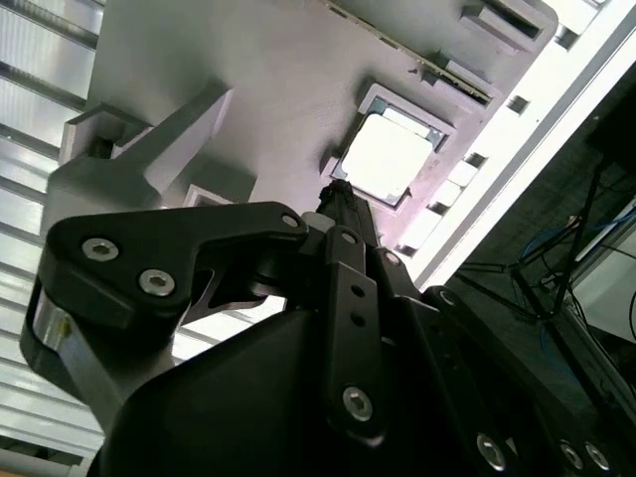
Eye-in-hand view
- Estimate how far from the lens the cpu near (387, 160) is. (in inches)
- Roughly 9.1 in
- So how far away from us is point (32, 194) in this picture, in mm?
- Roughly 275 mm
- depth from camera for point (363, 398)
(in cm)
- Roughly 6.7 cm
